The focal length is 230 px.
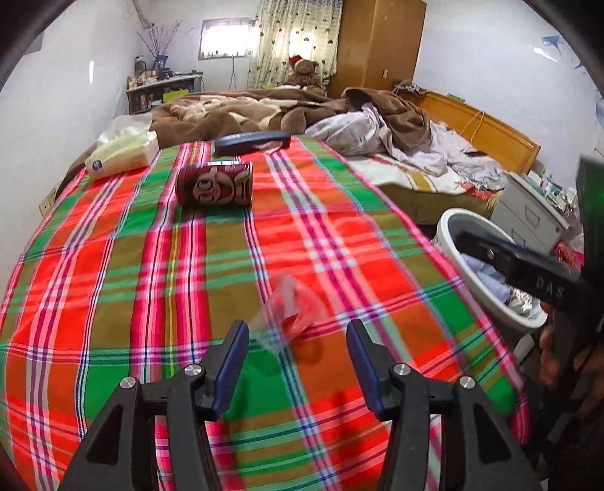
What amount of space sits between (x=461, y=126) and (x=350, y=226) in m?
1.693

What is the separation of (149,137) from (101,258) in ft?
0.893

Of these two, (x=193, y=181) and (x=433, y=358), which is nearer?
(x=433, y=358)

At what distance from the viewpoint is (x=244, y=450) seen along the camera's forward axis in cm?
9.6

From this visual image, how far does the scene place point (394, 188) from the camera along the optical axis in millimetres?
655

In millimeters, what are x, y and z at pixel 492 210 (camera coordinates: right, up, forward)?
(951, 266, 830)

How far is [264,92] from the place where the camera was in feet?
4.060

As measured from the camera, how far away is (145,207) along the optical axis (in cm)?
23.4

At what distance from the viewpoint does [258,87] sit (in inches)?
75.24

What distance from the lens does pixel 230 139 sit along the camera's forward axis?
354mm

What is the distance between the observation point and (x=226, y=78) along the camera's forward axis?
178.9 centimetres

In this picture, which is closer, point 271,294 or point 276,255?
point 271,294

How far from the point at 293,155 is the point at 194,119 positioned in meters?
0.430

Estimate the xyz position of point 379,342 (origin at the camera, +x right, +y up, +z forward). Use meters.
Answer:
(0.058, -0.057, 0.157)

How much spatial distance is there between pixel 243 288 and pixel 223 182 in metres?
0.116

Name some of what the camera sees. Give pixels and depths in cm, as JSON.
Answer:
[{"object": "red chip can", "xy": [214, 183], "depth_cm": 21.7}, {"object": "tissue pack", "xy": [123, 150], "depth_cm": 28.0}, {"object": "red lid", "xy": [292, 311], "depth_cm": 16.0}, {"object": "dark case", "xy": [251, 141], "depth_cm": 36.1}, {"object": "plaid-covered bench", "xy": [150, 264], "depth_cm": 17.8}]

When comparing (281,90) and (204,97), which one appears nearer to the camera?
(204,97)

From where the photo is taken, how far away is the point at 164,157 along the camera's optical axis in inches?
13.51
